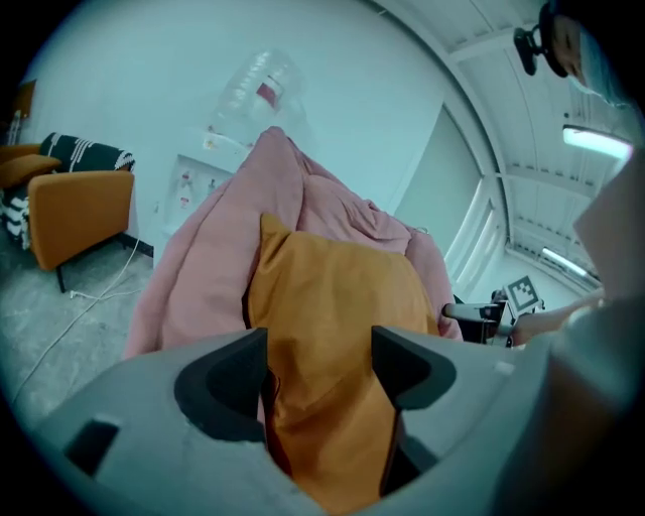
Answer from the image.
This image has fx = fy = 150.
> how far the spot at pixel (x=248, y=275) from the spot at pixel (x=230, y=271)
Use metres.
roughly 0.02 metres
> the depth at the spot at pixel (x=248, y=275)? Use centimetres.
roughly 14 centimetres
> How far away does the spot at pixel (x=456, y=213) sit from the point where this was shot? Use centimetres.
roughly 163 centimetres
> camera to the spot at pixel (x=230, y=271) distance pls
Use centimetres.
roughly 12 centimetres
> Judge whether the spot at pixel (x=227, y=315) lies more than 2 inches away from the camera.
yes
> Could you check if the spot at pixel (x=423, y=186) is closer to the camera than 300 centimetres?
yes
